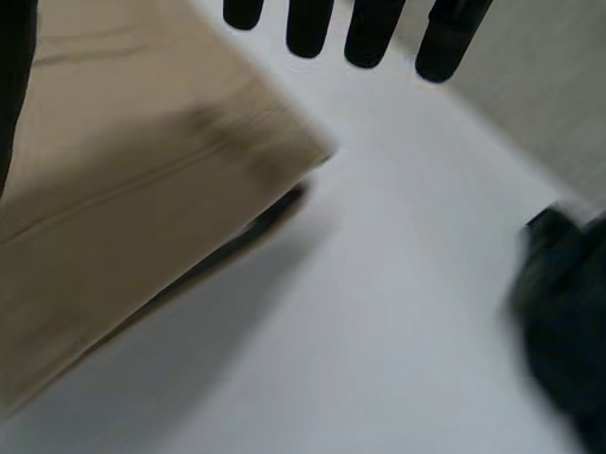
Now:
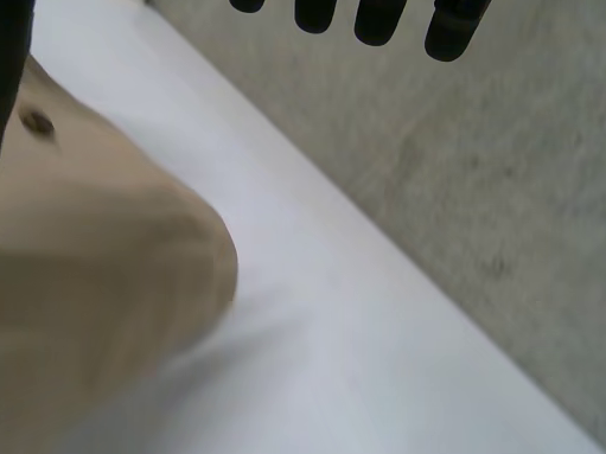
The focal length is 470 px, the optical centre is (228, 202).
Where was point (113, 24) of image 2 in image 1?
out of view
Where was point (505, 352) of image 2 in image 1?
[469, 105]
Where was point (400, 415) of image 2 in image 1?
[347, 132]
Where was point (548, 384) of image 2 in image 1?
[506, 128]
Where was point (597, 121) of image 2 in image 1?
out of view
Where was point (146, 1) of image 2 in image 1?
out of view
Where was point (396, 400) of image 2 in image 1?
[345, 122]
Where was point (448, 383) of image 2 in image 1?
[402, 117]
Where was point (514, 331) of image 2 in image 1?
[477, 83]
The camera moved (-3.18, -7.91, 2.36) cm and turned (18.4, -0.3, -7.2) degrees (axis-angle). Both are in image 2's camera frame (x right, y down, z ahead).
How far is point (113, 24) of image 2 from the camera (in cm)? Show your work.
In image 1: out of view, so can't triangulate
Depth ≈ 66.5 cm
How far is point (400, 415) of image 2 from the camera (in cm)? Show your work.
In image 1: (347, 132)
Lens distortion: small
Corrected for the turn = (347, 132) rotated by (-18.4, 0.3, 7.2) degrees = (349, 300)
Shift in y = 300 - 415 = -115 px
Pixels from centre = 300 - 202 = 98 px
Depth = (focal length * move down - pixels from centre * move ahead) / shift = (470 * (-7.91) - 98 * 2.36) / (-115) = (-3717.7 - 231.28) / (-115) = -3948.98 / (-115) = 34.3 cm
